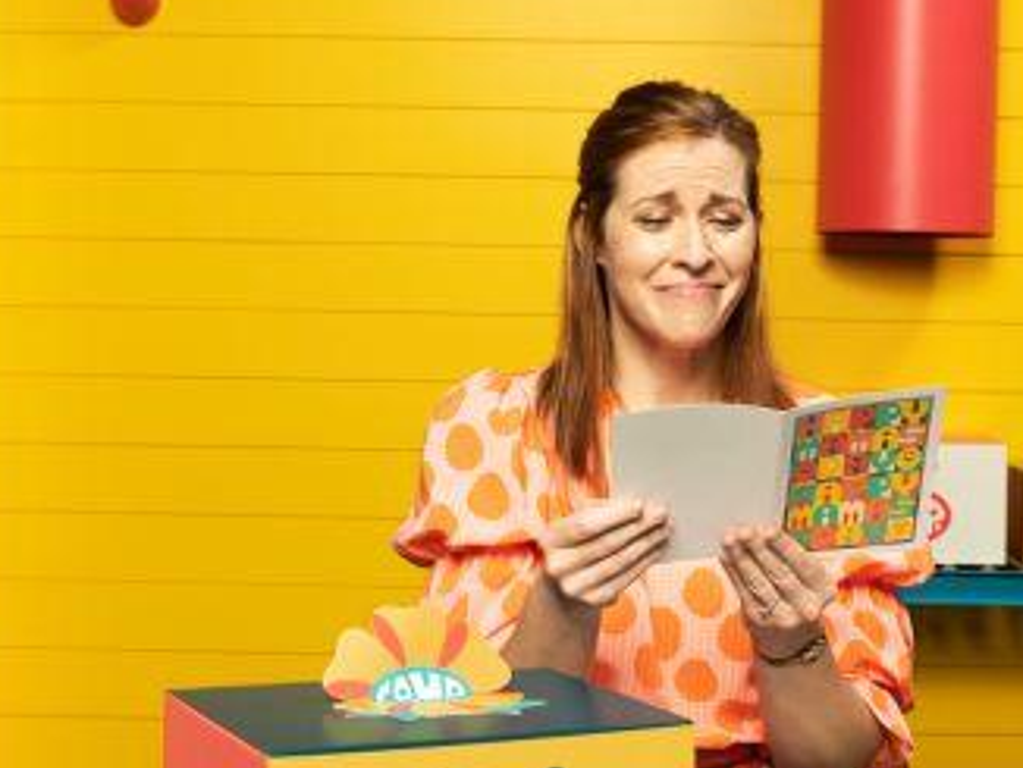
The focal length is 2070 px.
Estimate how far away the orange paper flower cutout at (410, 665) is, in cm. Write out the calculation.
Opposite edges: (321, 683), (512, 670)
Physical size ~ 12.6 cm
Apparent size = sqrt((512 - 321)**2 + (683 - 670)**2) = 191 px
Depth = focal length * physical size / apparent size = 2070 * 12.6 / 191 = 136.6 cm
